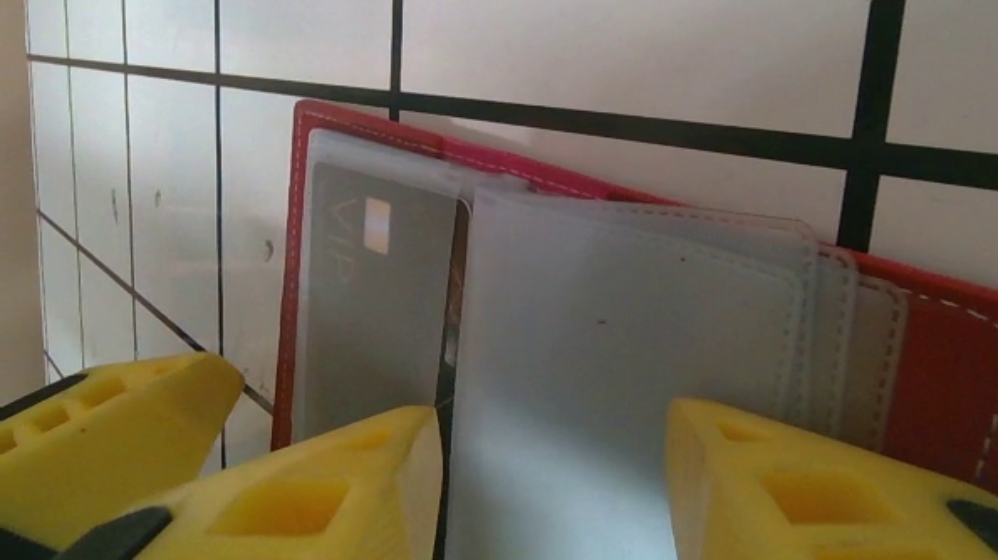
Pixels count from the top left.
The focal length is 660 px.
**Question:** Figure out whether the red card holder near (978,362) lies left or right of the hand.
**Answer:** Looks like right.

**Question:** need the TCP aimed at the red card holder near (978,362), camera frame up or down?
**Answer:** Up, toward the red card holder near (978,362).

